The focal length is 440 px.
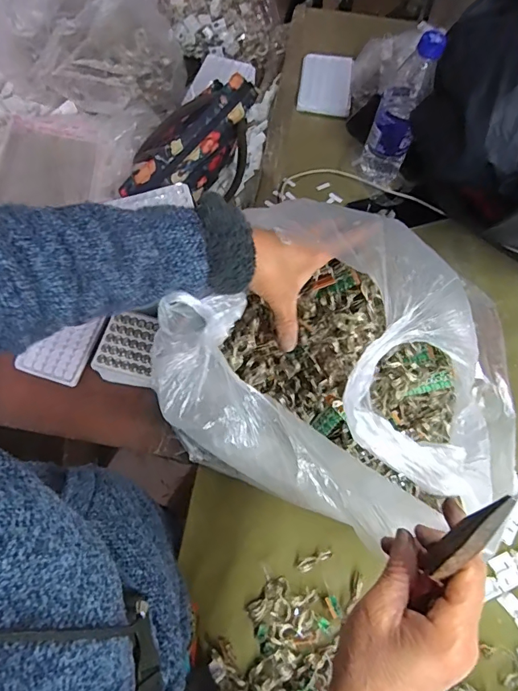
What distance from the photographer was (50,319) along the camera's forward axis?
34.4cm

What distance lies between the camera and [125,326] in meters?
0.606

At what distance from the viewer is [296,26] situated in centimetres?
86.6

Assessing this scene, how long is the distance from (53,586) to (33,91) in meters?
0.841

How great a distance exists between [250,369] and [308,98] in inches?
22.41

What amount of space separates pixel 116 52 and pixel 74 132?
5.95 inches

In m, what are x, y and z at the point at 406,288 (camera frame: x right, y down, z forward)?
(0.116, -0.044, 0.343)

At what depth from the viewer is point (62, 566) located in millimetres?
223

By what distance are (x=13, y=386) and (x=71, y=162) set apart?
0.359 m

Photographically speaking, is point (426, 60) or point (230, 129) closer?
point (426, 60)

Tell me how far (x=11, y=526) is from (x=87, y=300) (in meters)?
0.189

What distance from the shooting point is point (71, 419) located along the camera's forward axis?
61.4cm

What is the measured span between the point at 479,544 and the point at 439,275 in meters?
0.199

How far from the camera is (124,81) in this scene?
68.6cm

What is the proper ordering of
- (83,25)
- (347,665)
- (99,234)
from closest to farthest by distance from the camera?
1. (347,665)
2. (99,234)
3. (83,25)

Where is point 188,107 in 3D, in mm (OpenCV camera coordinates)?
(-104, -349, 639)

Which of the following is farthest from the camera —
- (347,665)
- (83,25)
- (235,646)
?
(83,25)

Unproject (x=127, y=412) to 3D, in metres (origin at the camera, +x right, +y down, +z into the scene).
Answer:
(-0.183, 0.094, 0.611)

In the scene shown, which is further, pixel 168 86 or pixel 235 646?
pixel 168 86

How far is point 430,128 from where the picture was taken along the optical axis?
0.582 m

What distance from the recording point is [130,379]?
23.52 inches

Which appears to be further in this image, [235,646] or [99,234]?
[235,646]

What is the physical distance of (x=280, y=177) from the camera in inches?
27.79
